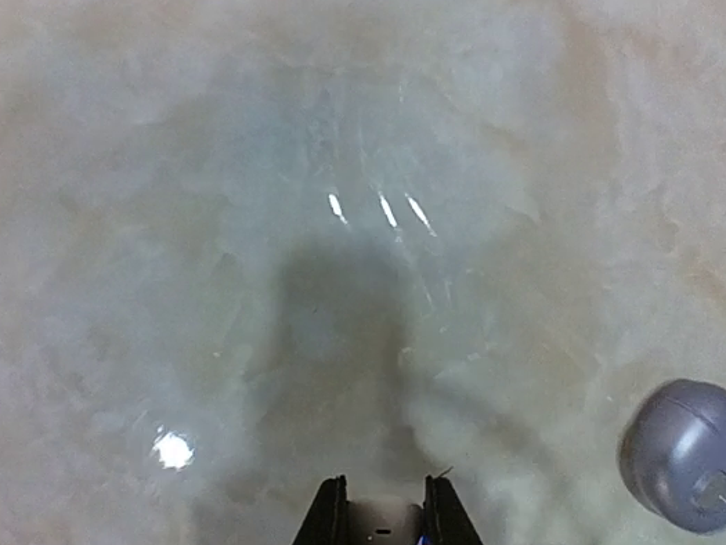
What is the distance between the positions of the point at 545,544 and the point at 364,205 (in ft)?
0.442

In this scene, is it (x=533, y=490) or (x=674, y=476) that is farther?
(x=533, y=490)

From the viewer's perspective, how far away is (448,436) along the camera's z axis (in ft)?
0.461

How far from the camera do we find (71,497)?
0.140 meters

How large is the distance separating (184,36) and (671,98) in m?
0.175

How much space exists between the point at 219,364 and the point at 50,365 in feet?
0.215

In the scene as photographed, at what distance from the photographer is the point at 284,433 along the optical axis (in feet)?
0.460

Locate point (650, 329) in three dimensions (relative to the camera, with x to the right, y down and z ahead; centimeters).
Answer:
(9.9, 2.1, 14.1)

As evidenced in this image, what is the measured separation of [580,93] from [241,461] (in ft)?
0.540

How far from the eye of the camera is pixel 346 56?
13.8 centimetres

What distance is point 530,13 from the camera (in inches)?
5.45

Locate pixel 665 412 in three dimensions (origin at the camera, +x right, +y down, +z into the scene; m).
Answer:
(0.099, 0.047, 0.128)

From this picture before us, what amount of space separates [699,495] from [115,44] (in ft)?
0.824

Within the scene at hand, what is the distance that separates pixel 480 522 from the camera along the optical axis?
0.464ft

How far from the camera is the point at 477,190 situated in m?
0.139

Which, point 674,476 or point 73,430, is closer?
point 674,476

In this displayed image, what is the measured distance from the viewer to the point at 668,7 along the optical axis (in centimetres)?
13.9

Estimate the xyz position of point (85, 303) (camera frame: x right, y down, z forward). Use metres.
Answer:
(-0.093, 0.011, 0.139)

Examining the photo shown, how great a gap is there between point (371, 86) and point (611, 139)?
0.271 feet

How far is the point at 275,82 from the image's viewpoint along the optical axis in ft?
0.453

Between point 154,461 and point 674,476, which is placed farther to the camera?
point 154,461
